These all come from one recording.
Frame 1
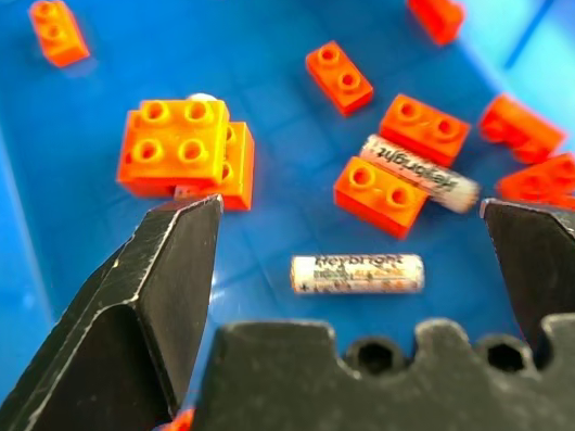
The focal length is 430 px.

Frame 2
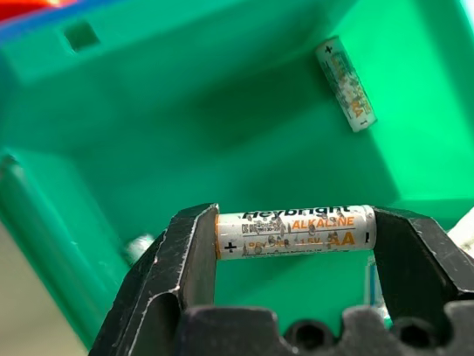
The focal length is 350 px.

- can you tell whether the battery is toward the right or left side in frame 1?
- right
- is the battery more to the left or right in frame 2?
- right
